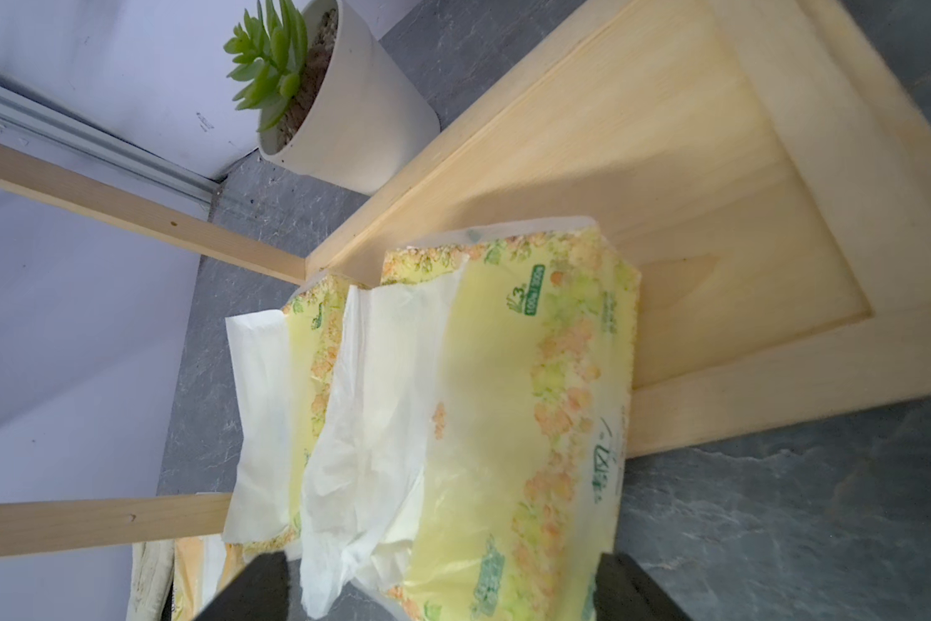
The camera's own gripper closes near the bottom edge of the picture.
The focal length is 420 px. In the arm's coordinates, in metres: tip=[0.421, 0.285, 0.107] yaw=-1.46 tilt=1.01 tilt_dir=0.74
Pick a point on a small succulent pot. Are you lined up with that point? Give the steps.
Small succulent pot: pixel (346, 106)
Going straight down, the gripper lands at: (510, 564)
Gap right in the picture ≈ -0.089 m
Gap up in the picture ≈ 0.200 m
Picture right, in the arm's axes = (cos(yaw), sin(yaw)) = (cos(-1.46), sin(-1.46)) = (0.111, -0.994)
Picture up, in the arm's axes = (-sin(yaw), cos(yaw)) = (0.994, 0.111)
Move = gap right * picture right + gap up * picture up = -0.089 * (0.111, -0.994) + 0.200 * (0.994, 0.111) = (0.189, 0.111) m
New position = tip + move = (0.421, 0.285) + (0.189, 0.111) = (0.610, 0.396) m
Distance to move = sqrt(0.189^2 + 0.111^2) = 0.219 m
Lined up (within 0.02 m)? 0.219 >= 0.02, so no
